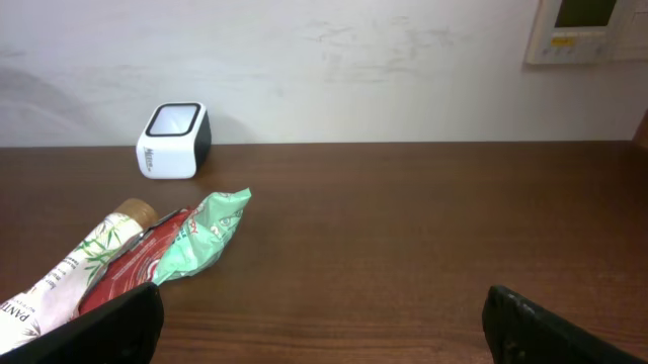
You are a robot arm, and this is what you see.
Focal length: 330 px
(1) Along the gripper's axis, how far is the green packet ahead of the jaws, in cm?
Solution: 21.2 centimeters
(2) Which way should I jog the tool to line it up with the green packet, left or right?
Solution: Left
